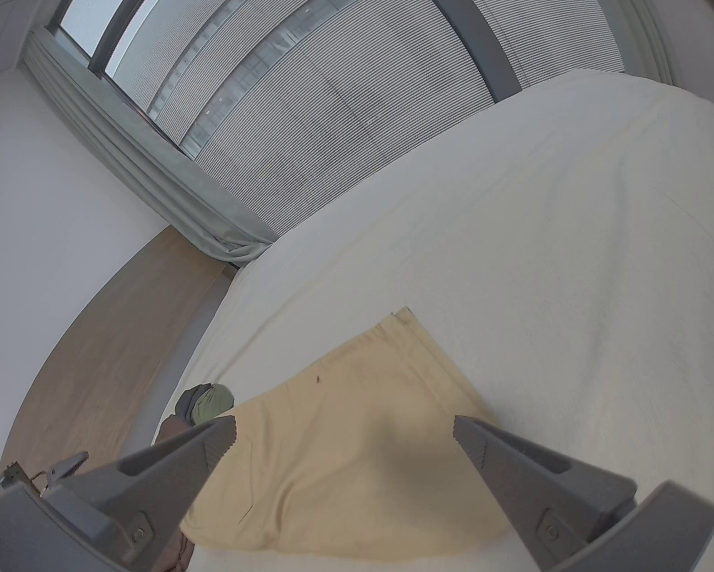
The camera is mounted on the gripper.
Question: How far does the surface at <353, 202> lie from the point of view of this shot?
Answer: Approximately 31.3 in.

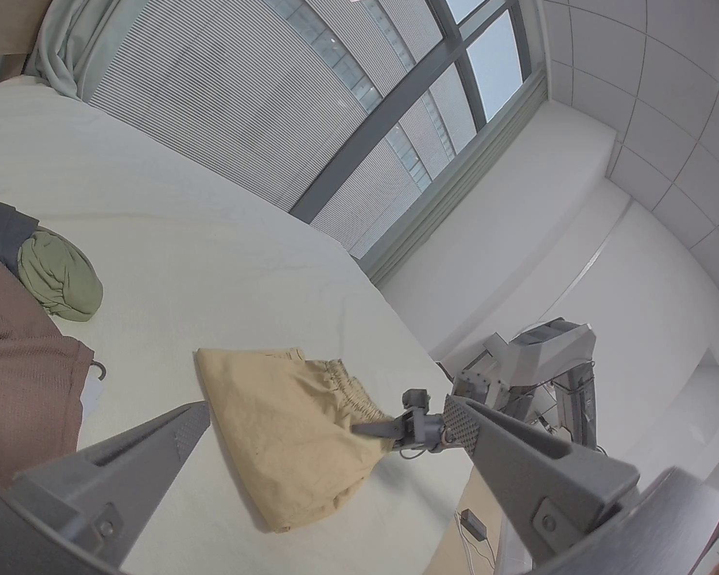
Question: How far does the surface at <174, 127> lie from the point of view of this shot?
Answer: Approximately 32.2 in.

